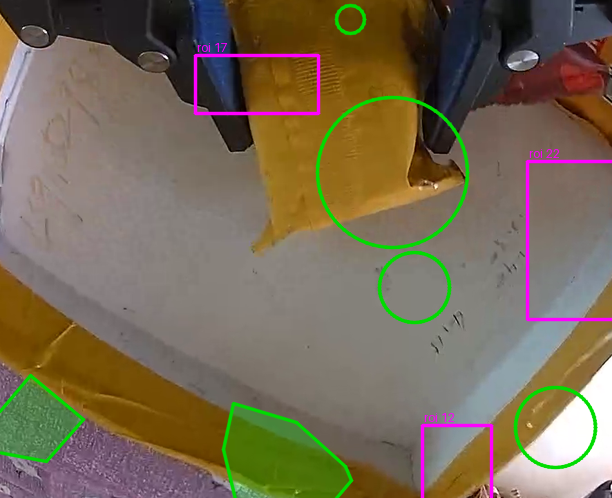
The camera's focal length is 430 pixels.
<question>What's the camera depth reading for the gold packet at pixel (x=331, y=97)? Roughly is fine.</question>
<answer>0.10 meters from the camera.</answer>
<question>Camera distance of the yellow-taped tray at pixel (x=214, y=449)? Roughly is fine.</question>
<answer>Depth: 0.14 meters.</answer>
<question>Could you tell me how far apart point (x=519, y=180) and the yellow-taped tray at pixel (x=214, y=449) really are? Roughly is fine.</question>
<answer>About 0.15 meters apart.</answer>
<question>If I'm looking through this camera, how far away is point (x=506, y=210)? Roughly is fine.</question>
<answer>Roughly 0.14 meters from the viewpoint.</answer>
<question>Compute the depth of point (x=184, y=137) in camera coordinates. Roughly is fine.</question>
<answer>Close to 0.13 meters.</answer>
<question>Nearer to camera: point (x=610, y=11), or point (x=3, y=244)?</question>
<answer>Point (x=610, y=11), by the look of it.</answer>
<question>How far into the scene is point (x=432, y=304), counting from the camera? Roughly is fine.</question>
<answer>That's 0.15 meters.</answer>
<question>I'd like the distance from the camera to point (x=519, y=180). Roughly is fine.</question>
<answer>The depth is 0.13 meters.</answer>
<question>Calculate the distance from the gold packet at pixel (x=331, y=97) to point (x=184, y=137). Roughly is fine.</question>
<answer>Roughly 0.06 meters.</answer>
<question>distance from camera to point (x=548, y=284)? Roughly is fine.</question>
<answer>It's roughly 0.15 meters from the lens.</answer>
